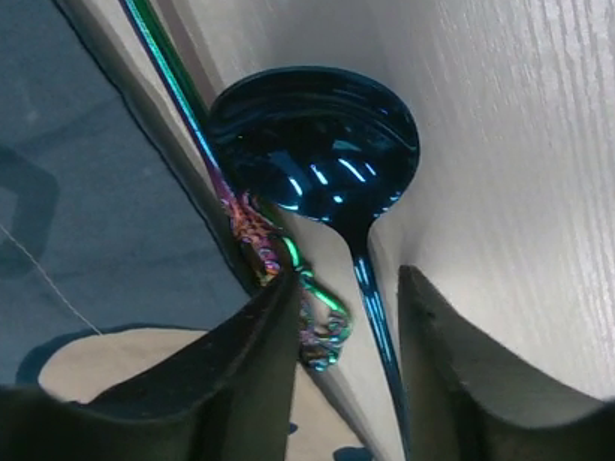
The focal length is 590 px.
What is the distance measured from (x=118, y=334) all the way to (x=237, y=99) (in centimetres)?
8.8

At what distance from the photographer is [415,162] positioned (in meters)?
0.121

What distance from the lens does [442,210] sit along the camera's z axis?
13.6cm

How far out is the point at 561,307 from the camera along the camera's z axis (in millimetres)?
153

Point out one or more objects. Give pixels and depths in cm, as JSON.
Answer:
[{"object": "rainbow-tinted fork", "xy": [138, 12], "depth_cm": 11.1}, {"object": "dark blue spoon", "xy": [314, 147], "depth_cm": 11.7}]

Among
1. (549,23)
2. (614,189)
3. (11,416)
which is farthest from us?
(614,189)

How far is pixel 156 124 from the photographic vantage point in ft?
0.424

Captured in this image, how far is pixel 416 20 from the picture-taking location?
10.8 cm

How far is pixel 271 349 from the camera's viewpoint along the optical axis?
0.307 feet

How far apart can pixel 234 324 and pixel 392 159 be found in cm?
4.5

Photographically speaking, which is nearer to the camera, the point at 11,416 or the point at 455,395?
the point at 11,416

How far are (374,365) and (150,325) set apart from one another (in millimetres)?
65

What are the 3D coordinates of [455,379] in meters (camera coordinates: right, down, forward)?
(0.020, 0.020, 0.079)

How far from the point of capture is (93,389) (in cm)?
19.3

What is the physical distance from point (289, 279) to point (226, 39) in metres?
0.053

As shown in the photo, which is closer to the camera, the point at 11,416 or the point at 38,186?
the point at 11,416

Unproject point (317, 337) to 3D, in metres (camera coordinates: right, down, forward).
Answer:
(0.003, 0.029, 0.165)

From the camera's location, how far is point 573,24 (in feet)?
0.344
